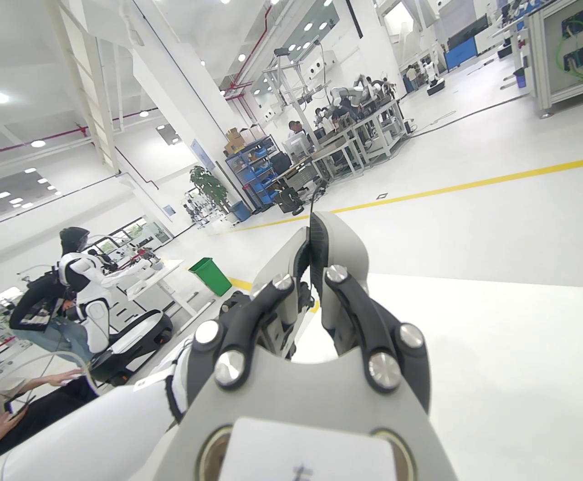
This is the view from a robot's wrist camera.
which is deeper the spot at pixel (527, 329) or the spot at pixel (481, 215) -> Farther: the spot at pixel (481, 215)
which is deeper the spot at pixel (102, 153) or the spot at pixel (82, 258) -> Farther: the spot at pixel (102, 153)
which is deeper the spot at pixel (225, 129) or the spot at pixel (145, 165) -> Farther: the spot at pixel (145, 165)
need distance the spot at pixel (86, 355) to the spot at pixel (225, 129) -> roughly 4.50 meters
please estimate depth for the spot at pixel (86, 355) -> The camera is 2.00 meters from the spot at pixel (86, 355).
